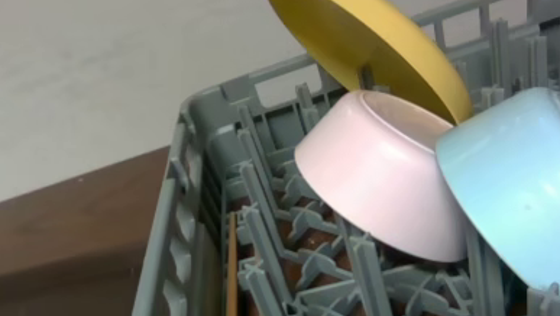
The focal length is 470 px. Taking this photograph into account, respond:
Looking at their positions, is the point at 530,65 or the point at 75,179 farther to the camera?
the point at 75,179

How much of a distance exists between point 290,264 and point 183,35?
1.051ft

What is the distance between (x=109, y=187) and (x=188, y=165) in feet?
0.73

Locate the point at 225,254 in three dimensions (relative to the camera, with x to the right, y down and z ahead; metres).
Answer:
(-0.044, 0.076, 0.364)

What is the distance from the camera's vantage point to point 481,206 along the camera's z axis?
0.697 ft

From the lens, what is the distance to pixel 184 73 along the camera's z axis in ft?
1.85

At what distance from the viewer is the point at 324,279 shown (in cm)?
32.0

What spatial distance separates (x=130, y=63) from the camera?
1.811 ft

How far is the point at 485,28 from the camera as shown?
17.03 inches

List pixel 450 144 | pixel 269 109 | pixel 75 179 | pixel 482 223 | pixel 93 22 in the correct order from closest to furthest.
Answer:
pixel 482 223
pixel 450 144
pixel 269 109
pixel 93 22
pixel 75 179

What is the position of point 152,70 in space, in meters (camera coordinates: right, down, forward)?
(-0.154, -0.105, 0.558)

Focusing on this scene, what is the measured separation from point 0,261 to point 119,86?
0.812ft

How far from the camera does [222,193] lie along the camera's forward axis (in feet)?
1.43

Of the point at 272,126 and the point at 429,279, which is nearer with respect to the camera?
the point at 429,279

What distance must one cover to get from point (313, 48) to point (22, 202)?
447mm

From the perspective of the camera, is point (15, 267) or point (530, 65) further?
point (15, 267)

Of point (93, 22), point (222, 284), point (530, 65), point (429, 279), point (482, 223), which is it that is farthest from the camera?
point (93, 22)

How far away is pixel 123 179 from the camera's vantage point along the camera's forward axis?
22.06 inches

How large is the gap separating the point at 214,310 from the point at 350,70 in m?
0.23

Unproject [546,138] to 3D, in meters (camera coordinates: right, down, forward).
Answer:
(0.107, -0.007, 0.209)

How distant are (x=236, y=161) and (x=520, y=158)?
29.2 centimetres

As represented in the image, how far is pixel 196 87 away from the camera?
1.876ft

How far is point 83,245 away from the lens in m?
0.46
